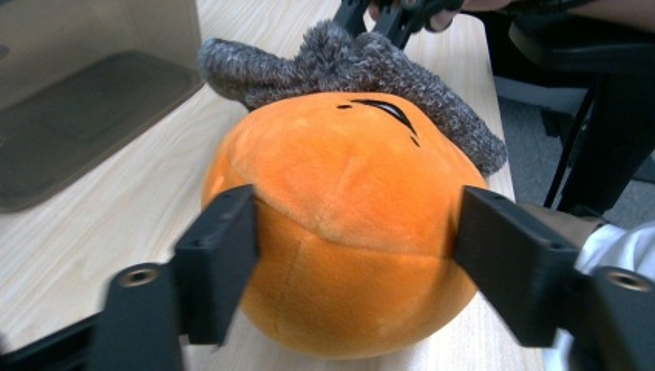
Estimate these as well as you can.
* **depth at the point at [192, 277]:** 6.5 centimetres
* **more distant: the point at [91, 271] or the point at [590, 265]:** the point at [590, 265]
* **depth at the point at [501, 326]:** 17.5 centimetres
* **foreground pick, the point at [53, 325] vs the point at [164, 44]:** the point at [53, 325]
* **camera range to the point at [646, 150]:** 38.6 centimetres
